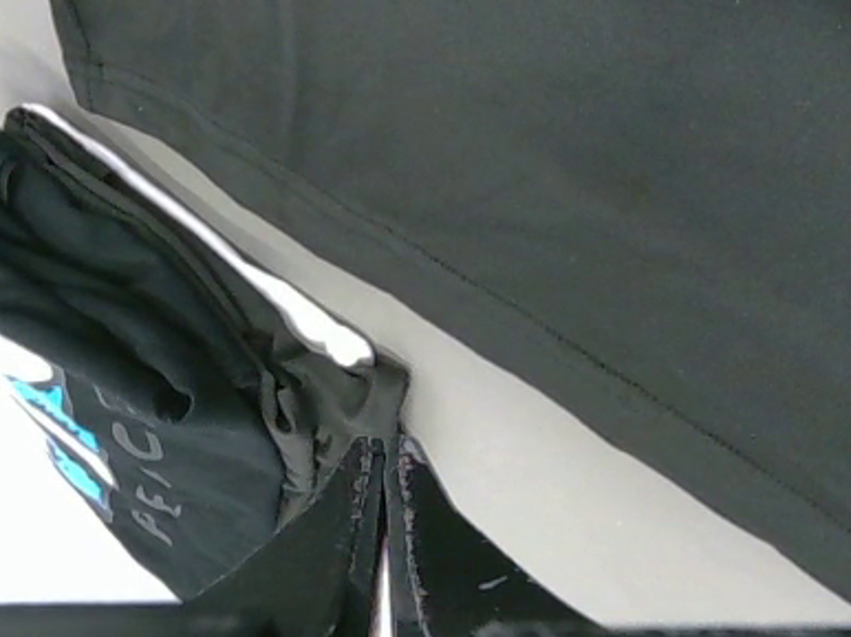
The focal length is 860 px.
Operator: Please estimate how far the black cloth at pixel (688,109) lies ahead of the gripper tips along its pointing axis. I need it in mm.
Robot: 70 mm.
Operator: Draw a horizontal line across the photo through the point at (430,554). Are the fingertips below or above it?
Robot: Above.
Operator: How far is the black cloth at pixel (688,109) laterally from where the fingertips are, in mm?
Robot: Right by 62 mm.
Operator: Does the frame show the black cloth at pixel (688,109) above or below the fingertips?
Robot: Above.
